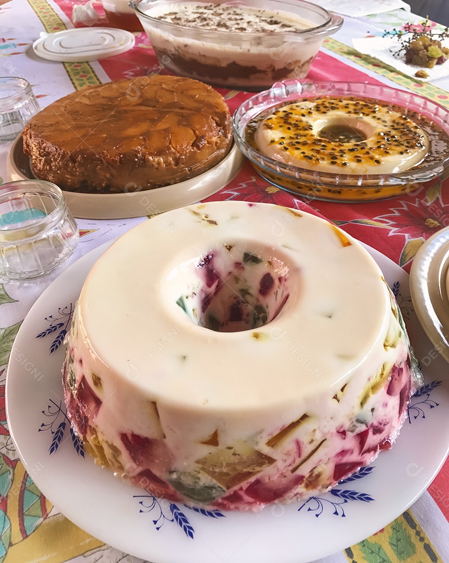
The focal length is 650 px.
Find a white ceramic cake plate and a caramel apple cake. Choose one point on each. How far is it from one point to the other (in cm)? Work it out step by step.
White ceramic cake plate: at (138, 197), depth: about 69.4 cm
Caramel apple cake: at (129, 135), depth: about 69.2 cm
Difference in the image plane: about 6.7 cm
Depth difference = 69.4 - 69.2 = 0.2 cm
Total distance = sqrt(difference in the image plane^2 + depth difference^2) = sqrt(6.7^2 + 0.2^2) = 6.7 cm
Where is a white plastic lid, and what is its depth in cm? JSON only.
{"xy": [83, 44], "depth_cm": 109.5}
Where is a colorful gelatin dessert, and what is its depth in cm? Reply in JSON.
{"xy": [238, 356], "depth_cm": 44.8}
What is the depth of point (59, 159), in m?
0.677
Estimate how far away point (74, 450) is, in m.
0.472
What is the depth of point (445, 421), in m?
0.474
